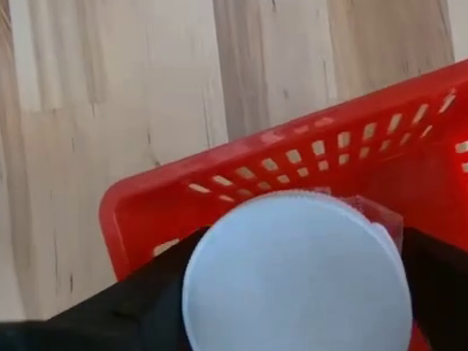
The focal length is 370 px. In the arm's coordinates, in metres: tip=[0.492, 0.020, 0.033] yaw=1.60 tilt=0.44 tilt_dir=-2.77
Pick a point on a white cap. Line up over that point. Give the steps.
White cap: pixel (296, 291)
Spot straight below the gripper: (314, 240)
Offset right in the image: about -0.001 m
Offset up in the image: about -0.006 m
Image right, in the arm's axes = (cos(yaw), sin(yaw)) = (cos(1.60), sin(1.60)) = (-0.029, 1.000)
Image up, in the arm's axes = (-sin(yaw), cos(yaw)) = (-1.000, -0.029)
Move = offset right * image right + offset up * image up = -0.001 * (-0.029, 1.000) + (-0.006) * (-1.000, -0.029) = (0.006, -0.001) m
Goal = tip + move = (0.492, 0.020) + (0.006, -0.001) = (0.498, 0.019) m
Distance to move = sqrt(0.006^2 + (-0.001)^2) = 0.006 m
Lined up to begin with (within 0.02 m)? 0.006 < 0.02, so yes
